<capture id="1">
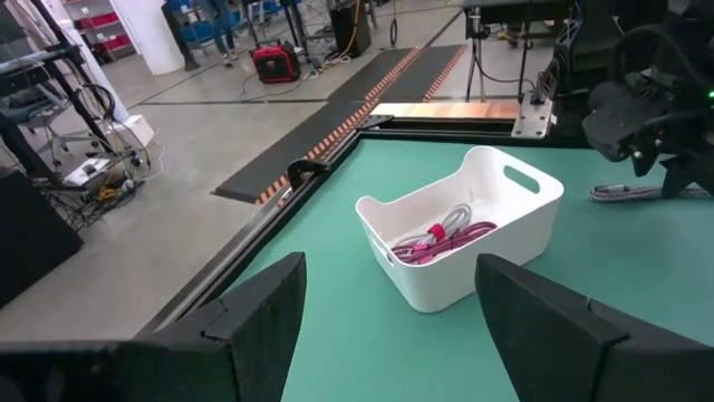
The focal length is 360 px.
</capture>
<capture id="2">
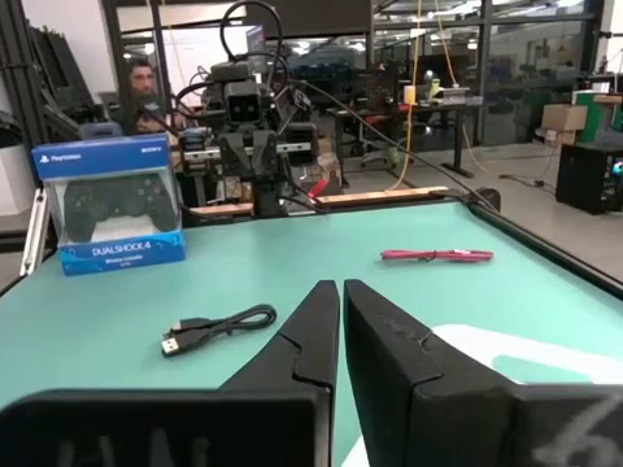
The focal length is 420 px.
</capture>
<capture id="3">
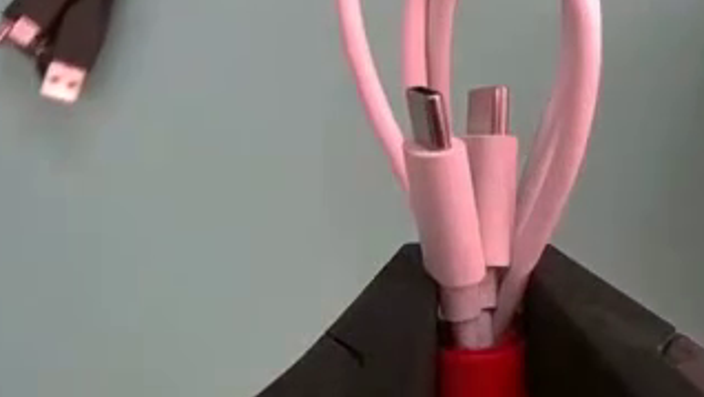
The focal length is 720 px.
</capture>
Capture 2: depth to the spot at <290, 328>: 8 centimetres.
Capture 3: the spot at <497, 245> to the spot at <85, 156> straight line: 24 centimetres.
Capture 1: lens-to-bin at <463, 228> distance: 45 centimetres.
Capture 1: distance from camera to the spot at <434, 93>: 287 centimetres.
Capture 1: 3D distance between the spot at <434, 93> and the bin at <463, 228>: 263 centimetres.
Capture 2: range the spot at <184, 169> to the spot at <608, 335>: 55 centimetres.
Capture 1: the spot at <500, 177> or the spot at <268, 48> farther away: The spot at <268, 48>.
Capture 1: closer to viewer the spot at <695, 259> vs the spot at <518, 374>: The spot at <518, 374>.
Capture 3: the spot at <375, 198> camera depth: 27 centimetres.
